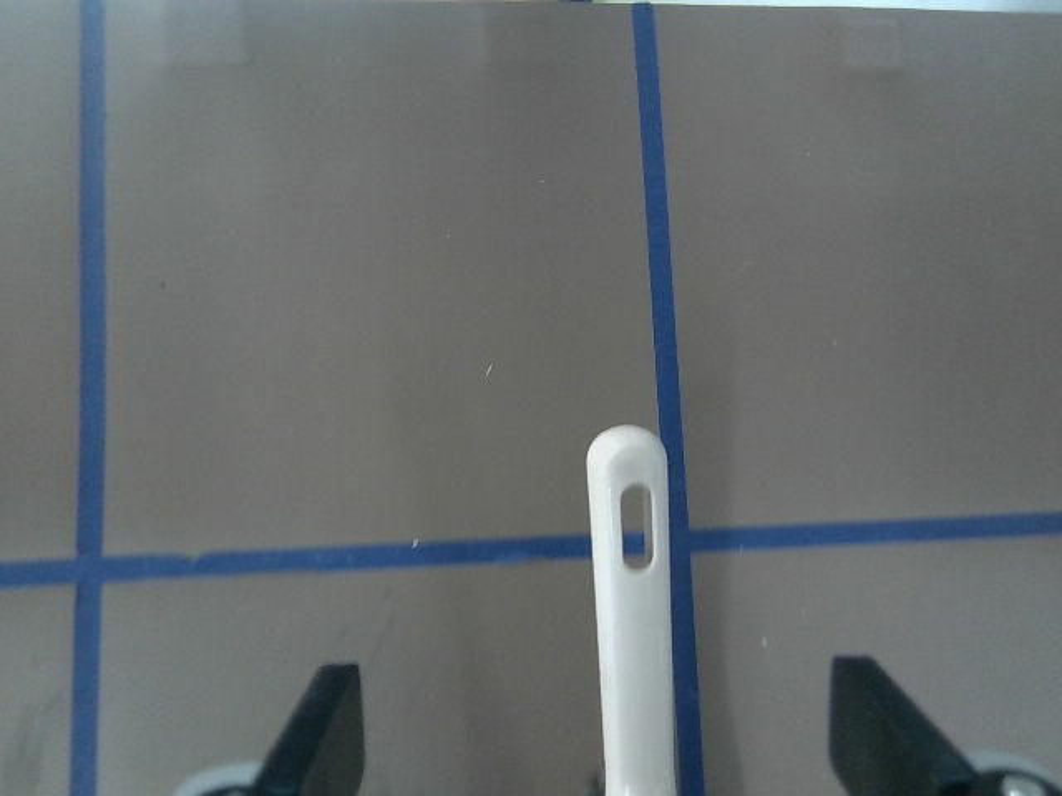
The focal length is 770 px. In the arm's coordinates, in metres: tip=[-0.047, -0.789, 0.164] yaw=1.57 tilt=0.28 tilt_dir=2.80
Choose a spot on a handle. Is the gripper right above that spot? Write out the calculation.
Handle: pixel (624, 456)
Going straight down, the gripper lands at: (531, 604)
Offset right in the image ≈ 0.040 m
Offset up in the image ≈ 0.060 m
Image right, in the arm's axes = (cos(yaw), sin(yaw)) = (cos(1.57), sin(1.57)) = (0.001, 1.000)
Image up, in the arm's axes = (-sin(yaw), cos(yaw)) = (-1.000, 0.001)
Move = offset right × image right + offset up × image up = 0.040 × (0.001, 1.000) + 0.060 × (-1.000, 0.001) = (-0.060, 0.040) m
Goal = tip + move = (-0.047, -0.789) + (-0.060, 0.040) = (-0.107, -0.749) m
Length of the move = √((-0.060)² + 0.040²) = 0.072 m
Lined up (within 0.02 m)? 0.072 ≥ 0.02, so no
